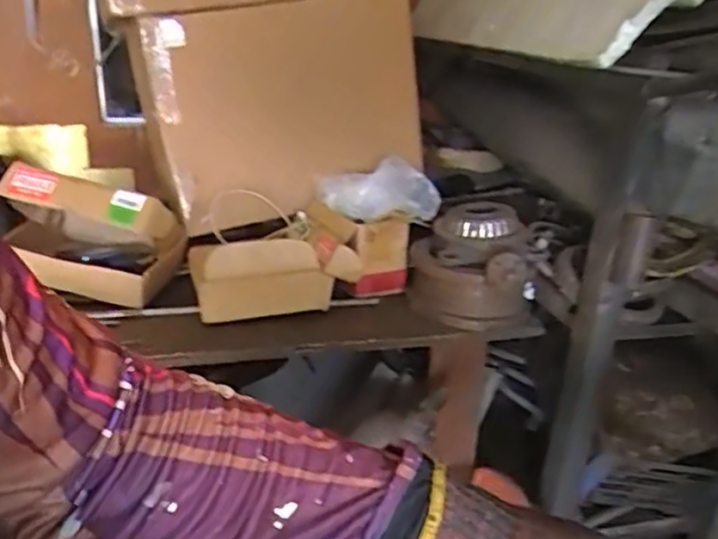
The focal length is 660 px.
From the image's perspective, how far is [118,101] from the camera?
1.976m

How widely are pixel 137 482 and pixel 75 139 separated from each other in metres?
1.708

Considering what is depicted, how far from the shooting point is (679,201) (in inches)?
55.36

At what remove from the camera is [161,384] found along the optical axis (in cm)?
35.2

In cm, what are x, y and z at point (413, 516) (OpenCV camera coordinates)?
(2.9, 13.3, 35.5)

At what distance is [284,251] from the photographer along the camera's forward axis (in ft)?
3.750

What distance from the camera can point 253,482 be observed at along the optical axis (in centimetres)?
34.4

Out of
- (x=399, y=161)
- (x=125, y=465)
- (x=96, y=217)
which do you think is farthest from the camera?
(x=399, y=161)

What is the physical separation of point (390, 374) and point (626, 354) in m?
0.485

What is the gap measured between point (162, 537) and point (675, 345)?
1.231m

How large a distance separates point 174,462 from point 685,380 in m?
1.206

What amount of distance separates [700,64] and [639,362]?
2.020 ft

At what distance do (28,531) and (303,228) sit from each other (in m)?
0.951

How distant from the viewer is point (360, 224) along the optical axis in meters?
1.206

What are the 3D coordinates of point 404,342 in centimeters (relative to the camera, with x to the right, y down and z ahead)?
(7.5, 12.0, 109.0)

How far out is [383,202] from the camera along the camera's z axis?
129.1 centimetres

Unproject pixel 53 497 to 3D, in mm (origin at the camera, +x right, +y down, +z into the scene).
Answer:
(-146, 109, 309)

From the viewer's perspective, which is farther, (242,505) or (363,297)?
(363,297)

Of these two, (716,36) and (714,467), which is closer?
(716,36)

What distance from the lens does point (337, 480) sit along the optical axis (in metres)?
0.357

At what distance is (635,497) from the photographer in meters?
1.280

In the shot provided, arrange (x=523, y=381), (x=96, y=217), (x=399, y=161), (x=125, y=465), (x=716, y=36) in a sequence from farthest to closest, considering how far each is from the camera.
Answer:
(x=523, y=381)
(x=399, y=161)
(x=96, y=217)
(x=716, y=36)
(x=125, y=465)

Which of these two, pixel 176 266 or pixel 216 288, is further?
pixel 176 266
